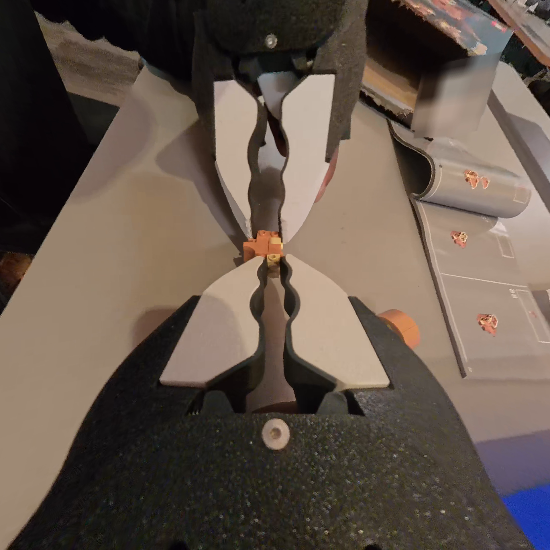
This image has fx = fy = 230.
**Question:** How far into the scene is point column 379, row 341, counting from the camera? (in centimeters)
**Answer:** Roughly 7.6 cm.

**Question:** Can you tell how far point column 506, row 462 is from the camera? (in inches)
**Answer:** Roughly 6.7 in.

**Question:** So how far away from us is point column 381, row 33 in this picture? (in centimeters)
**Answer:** Roughly 45.9 cm.

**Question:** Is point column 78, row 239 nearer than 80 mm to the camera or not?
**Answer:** No.

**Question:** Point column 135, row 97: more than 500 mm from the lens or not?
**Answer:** No.

